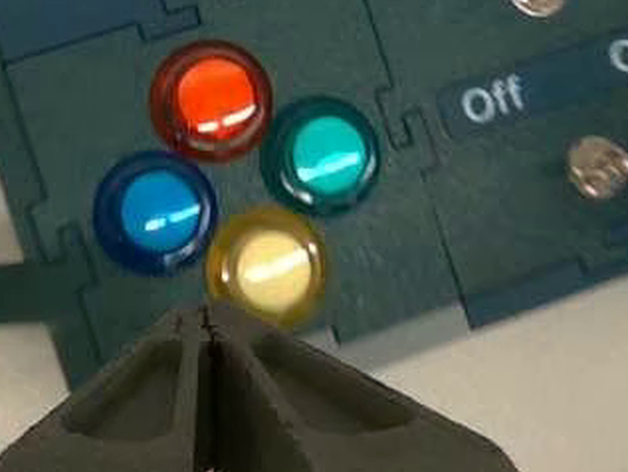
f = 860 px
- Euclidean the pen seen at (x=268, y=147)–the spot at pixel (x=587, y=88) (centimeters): not found
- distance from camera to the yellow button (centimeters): 22.3
